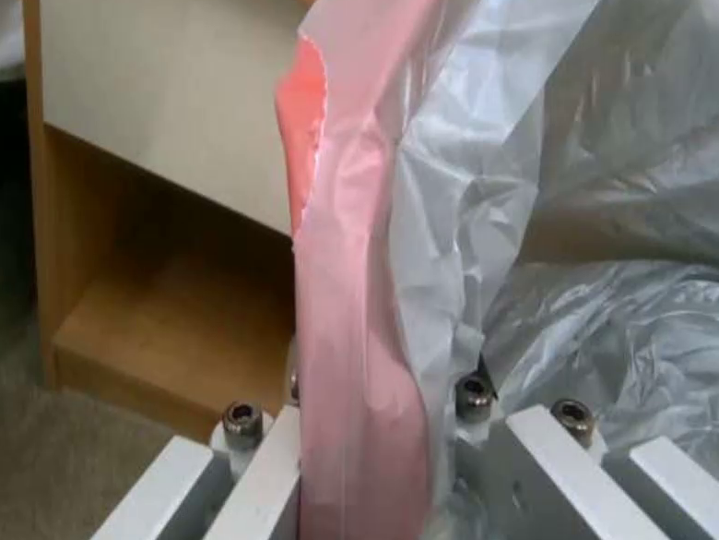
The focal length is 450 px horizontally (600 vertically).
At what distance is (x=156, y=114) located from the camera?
34.4cm

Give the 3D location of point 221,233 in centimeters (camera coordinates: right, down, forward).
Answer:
(-21.3, -4.3, 68.4)

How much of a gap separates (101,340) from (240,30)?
0.34 m

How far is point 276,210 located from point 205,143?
69mm

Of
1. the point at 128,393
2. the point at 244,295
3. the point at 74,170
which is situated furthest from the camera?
the point at 244,295

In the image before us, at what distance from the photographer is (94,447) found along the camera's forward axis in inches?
19.26

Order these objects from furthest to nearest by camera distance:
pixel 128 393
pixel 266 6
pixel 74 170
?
pixel 128 393 > pixel 74 170 > pixel 266 6

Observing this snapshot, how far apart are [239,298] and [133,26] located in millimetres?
346

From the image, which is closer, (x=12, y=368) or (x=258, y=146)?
(x=258, y=146)

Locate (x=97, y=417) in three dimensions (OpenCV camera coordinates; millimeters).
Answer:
(-308, 130, 507)

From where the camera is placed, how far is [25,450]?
459mm

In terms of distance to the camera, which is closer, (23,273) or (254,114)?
(254,114)

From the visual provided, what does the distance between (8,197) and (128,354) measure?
0.32 metres

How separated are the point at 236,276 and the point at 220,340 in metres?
0.10

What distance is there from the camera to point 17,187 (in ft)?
2.12

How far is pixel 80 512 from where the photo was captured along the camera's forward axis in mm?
451

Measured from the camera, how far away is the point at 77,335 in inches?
19.38

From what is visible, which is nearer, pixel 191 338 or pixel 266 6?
pixel 266 6

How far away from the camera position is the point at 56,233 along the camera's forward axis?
421 mm

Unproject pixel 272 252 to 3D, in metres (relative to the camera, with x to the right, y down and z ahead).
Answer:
(-0.139, -0.021, 0.708)

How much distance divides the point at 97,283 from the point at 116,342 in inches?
2.82

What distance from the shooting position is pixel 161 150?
35.8 centimetres

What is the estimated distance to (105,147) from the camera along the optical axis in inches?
14.21
